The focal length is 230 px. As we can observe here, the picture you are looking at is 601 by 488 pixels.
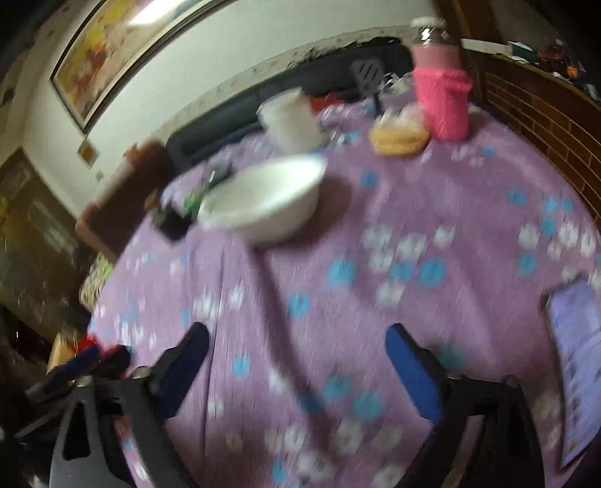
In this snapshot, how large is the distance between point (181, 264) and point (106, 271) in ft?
6.301

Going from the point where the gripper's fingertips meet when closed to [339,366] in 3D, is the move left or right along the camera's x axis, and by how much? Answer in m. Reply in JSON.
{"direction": "right", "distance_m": 0.030}

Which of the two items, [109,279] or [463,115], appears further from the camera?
[109,279]

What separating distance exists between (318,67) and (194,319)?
1371mm

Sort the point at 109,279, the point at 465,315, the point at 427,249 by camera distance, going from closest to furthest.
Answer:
the point at 465,315 < the point at 427,249 < the point at 109,279

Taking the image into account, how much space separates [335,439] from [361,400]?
0.034 m

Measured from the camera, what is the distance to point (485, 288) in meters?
0.136

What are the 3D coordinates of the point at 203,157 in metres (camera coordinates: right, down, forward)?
(-0.625, -0.684, 1.349)

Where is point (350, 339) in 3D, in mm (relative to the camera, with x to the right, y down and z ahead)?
(41, 62, 165)

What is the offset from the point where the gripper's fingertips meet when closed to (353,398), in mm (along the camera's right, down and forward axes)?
(39, 61, 8)

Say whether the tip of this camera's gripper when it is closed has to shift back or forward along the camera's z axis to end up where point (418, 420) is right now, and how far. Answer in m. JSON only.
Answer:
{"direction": "back", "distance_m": 0.022}

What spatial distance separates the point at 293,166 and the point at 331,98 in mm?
920

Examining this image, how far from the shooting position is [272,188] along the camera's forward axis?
295mm

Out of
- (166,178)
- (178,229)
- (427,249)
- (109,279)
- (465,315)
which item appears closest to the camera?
(465,315)

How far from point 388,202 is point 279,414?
226 millimetres

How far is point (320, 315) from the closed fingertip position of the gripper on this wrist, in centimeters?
6.2

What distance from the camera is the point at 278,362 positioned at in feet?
0.568

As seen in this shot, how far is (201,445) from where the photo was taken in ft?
0.475

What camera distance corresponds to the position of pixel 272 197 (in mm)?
297

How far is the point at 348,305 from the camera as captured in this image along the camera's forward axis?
183 millimetres

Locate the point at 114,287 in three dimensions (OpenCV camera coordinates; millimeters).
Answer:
(-411, 65, 397)

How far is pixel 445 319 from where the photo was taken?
0.141 metres

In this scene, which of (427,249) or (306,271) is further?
(306,271)

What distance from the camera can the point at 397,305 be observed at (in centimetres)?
16.5

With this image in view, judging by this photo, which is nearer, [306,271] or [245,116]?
[306,271]

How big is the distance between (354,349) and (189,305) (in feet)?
0.661

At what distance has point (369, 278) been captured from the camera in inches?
7.45
